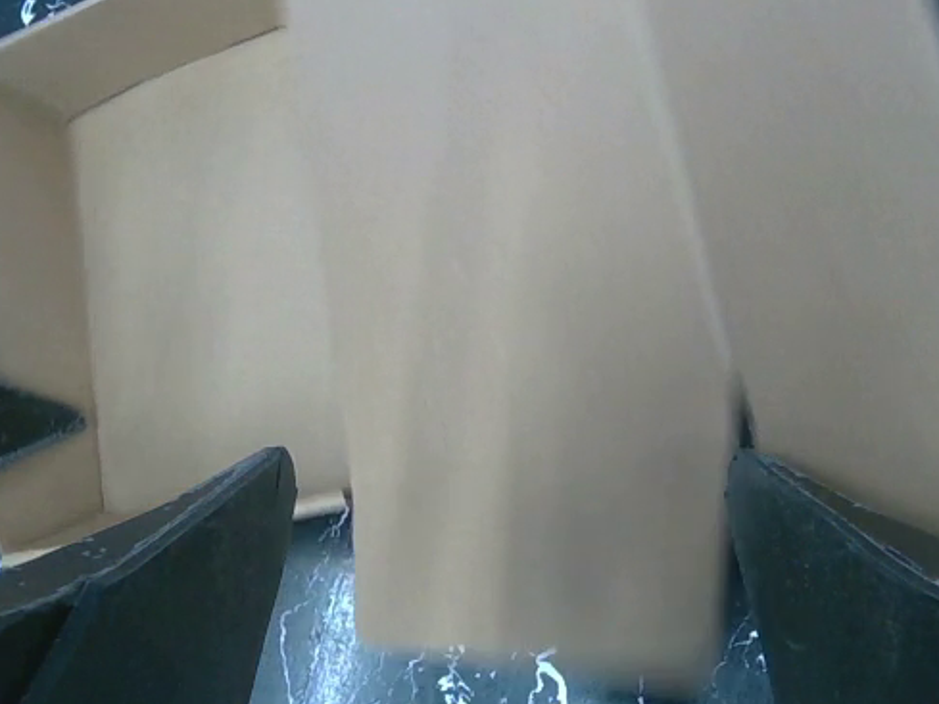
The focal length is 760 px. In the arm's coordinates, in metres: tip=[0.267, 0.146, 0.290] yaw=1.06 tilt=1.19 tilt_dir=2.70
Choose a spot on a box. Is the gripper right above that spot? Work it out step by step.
Box: at (148, 292)
Going straight down, the gripper lands at: (602, 559)
Gap right in the picture ≈ -0.235 m
Gap up in the picture ≈ 0.140 m
Picture right, in the arm's axes = (cos(yaw), sin(yaw)) = (cos(1.06), sin(1.06)) = (0.489, 0.872)
Picture up, in the arm's axes = (-sin(yaw), cos(yaw)) = (-0.872, 0.489)
Move = gap right * picture right + gap up * picture up = -0.235 * (0.489, 0.872) + 0.140 * (-0.872, 0.489) = (-0.237, -0.136) m
Target = tip + move = (0.267, 0.146) + (-0.237, -0.136) = (0.030, 0.010) m
Length of the move = sqrt((-0.237)^2 + (-0.136)^2) = 0.273 m
Lined up (within 0.02 m)? 0.273 >= 0.02, so no
